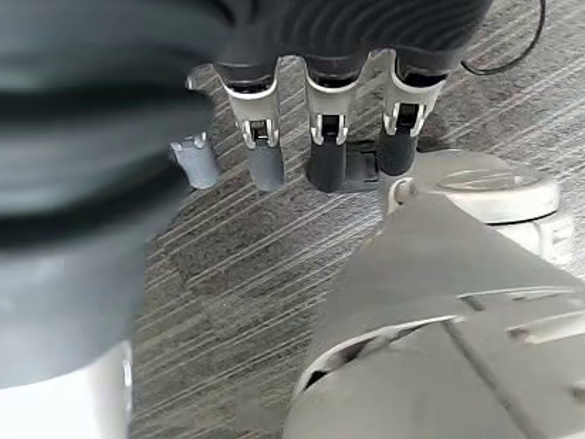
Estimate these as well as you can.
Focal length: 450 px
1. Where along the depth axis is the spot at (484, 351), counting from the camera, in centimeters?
13.8 centimeters.
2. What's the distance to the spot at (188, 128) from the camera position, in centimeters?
6.7 centimeters.
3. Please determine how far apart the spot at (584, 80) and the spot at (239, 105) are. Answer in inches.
19.9 inches.
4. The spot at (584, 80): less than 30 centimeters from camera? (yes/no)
No.
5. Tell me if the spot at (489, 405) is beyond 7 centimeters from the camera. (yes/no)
Yes.
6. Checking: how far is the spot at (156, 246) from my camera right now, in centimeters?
66.5 centimeters.
